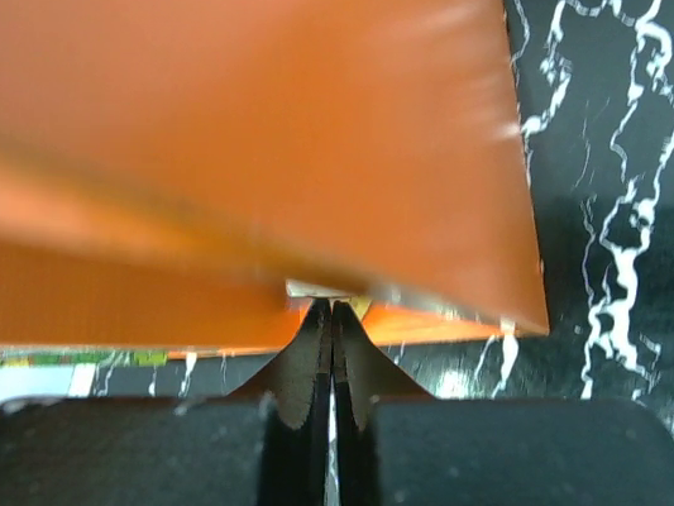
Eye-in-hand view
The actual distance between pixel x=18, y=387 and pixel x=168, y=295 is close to 35 cm.
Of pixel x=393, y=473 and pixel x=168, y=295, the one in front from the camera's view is pixel x=393, y=473.
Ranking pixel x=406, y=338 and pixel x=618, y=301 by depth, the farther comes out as pixel x=406, y=338.
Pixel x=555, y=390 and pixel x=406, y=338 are 9 cm apart.
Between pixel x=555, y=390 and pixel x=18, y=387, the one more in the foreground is pixel x=555, y=390.
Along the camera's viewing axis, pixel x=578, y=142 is 29 cm out.
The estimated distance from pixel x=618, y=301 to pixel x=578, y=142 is 10 cm.
